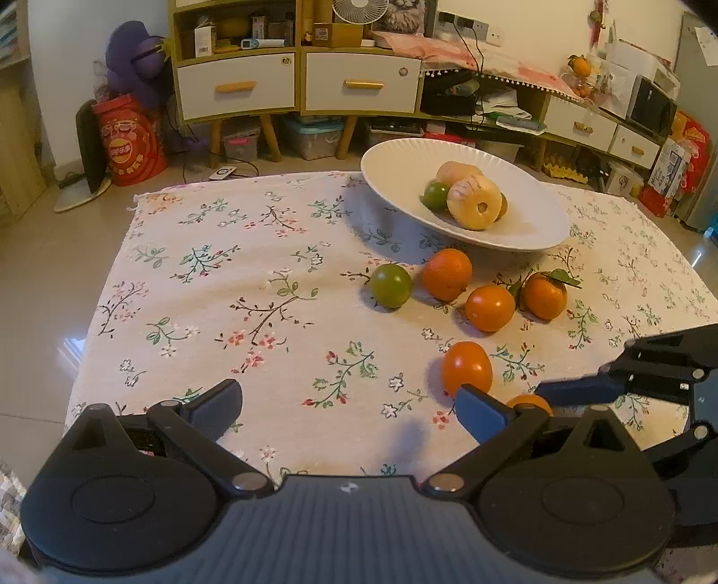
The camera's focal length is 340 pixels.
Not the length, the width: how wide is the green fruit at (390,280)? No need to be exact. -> About 3 centimetres.
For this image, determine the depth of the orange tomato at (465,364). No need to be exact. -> About 18 centimetres.
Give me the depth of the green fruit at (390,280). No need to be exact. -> About 22 centimetres.
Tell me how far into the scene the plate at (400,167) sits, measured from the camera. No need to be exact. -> About 33 centimetres.
